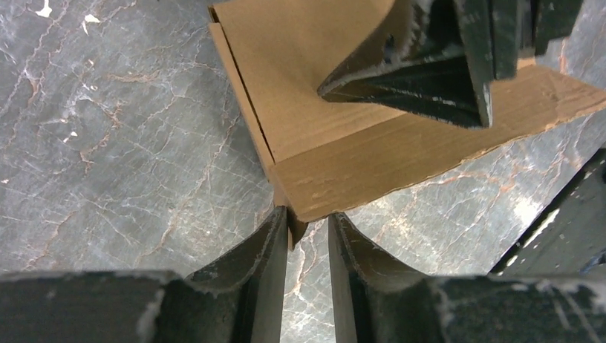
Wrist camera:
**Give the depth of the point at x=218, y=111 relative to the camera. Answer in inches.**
approximately 8.5 inches

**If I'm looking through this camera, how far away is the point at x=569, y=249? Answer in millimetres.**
approximately 272 millimetres

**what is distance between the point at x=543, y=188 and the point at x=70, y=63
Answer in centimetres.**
approximately 36.3 centimetres

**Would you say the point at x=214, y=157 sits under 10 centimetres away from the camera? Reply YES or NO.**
NO

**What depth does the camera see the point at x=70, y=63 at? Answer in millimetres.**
approximately 200 millimetres

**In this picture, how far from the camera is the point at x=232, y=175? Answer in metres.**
approximately 0.220 metres

